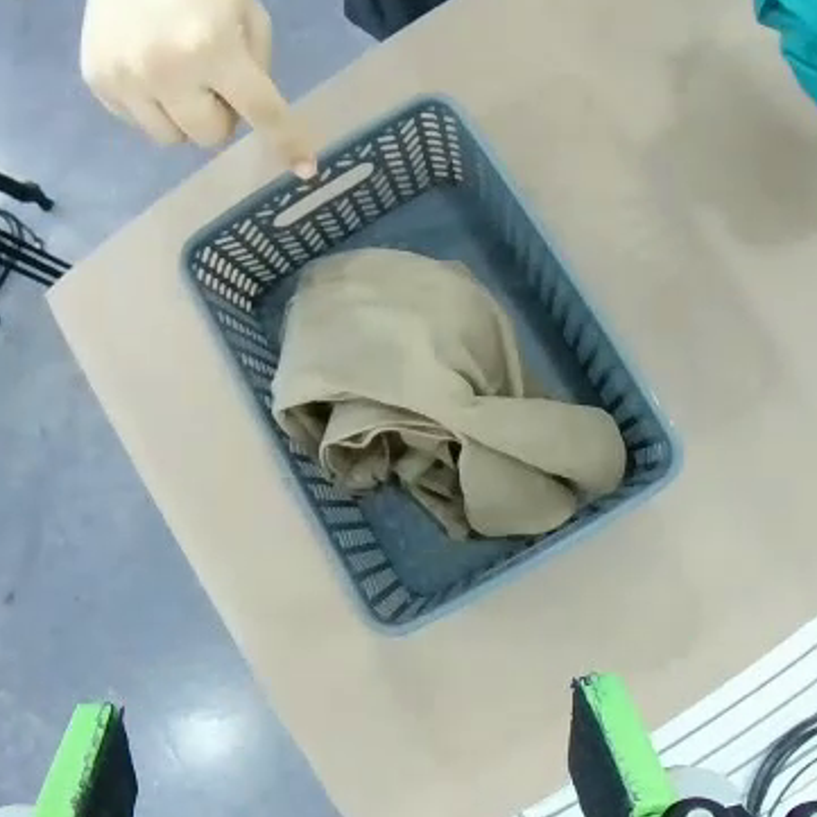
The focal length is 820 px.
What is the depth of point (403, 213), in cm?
64.5
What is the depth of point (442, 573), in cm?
61.1
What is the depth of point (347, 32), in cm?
162.3
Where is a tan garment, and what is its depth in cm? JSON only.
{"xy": [399, 383], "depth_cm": 45.3}
